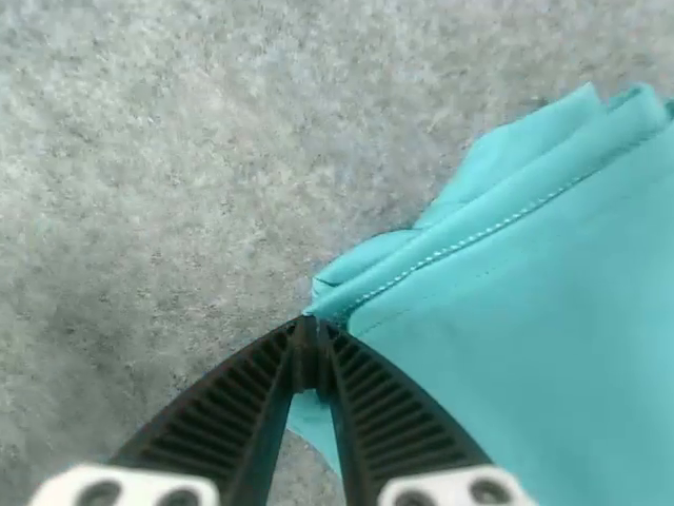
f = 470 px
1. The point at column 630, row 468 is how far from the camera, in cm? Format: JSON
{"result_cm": 16.8}
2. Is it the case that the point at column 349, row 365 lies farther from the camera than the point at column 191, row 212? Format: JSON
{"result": false}
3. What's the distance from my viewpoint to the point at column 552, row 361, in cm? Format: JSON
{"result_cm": 15.8}
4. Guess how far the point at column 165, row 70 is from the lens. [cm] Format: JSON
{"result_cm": 14.6}
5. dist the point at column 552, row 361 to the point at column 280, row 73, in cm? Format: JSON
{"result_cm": 12.8}
